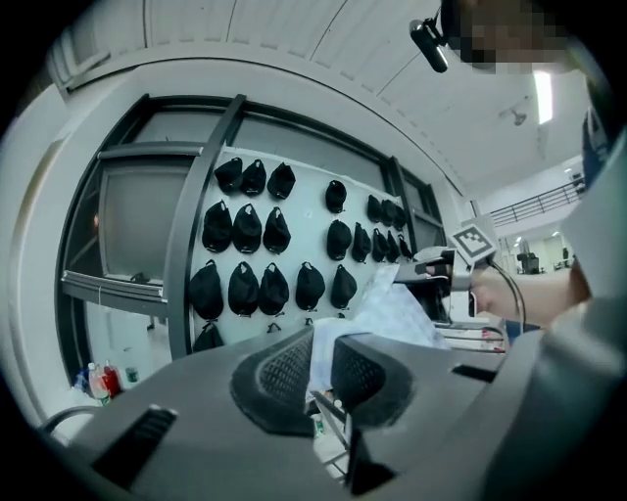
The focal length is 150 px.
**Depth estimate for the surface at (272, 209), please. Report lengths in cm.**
~82.1 centimeters

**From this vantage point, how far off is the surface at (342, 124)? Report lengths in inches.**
~44.8 inches

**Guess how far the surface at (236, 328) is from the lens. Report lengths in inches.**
~24.5 inches

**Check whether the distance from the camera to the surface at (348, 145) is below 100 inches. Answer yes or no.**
yes

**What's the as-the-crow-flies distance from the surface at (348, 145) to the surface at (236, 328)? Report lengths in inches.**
~70.3 inches

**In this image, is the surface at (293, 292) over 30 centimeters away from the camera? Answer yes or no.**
yes

